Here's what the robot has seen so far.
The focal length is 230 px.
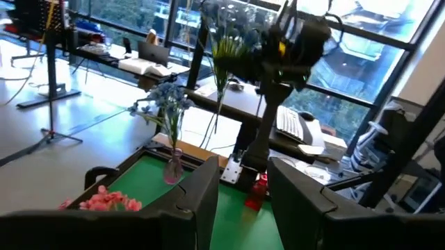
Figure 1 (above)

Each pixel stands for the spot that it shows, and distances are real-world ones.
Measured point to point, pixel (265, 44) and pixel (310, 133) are three feet apart.
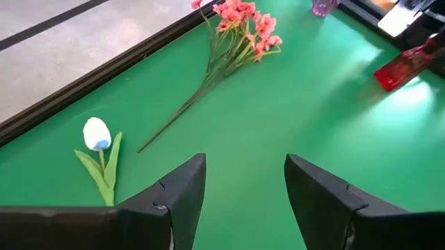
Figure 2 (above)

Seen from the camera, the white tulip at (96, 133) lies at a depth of one foot.
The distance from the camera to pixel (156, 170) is one foot.
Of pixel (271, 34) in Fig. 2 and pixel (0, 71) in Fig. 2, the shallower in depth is pixel (271, 34) in Fig. 2.
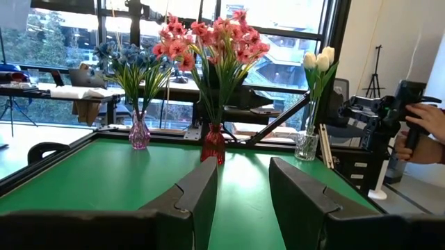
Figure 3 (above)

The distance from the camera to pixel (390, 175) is nine feet.
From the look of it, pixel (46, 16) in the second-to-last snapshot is five feet from the camera.
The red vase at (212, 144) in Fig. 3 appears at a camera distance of two feet.
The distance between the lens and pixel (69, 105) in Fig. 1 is nine feet.
